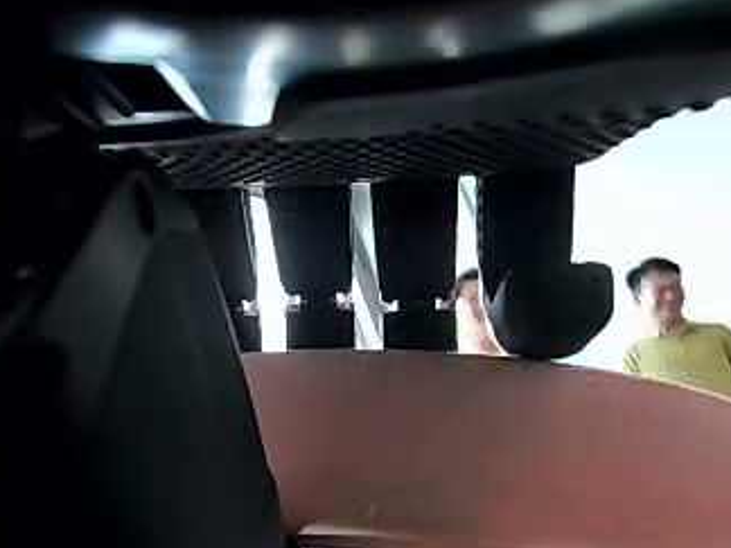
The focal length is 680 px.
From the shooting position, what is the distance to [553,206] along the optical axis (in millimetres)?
106

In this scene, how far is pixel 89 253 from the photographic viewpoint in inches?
1.89

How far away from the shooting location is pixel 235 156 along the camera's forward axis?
84mm

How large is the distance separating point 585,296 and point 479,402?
0.084ft

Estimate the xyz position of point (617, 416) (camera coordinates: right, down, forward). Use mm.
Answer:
(38, 21, 99)

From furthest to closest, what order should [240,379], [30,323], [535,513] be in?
[535,513]
[240,379]
[30,323]

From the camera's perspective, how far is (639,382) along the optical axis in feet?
0.33

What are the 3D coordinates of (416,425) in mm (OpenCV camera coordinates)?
(7, 21, 93)

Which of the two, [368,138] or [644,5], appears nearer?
[644,5]

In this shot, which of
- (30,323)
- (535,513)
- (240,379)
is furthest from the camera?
(535,513)

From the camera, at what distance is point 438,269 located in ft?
0.42

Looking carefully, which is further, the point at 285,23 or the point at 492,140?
the point at 492,140

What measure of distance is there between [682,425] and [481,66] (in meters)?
0.07

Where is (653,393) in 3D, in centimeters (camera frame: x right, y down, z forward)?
(4.4, 1.8, 10.1)

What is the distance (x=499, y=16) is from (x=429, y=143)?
0.089 feet

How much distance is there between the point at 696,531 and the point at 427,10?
0.09 m

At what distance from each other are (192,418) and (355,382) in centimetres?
4.1

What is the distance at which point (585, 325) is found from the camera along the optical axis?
0.351 feet

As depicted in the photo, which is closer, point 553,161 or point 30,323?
point 30,323

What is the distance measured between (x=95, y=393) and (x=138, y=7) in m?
0.03

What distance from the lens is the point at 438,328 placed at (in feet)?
0.42

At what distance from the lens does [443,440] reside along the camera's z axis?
93 millimetres

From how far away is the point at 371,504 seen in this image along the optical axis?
0.289ft
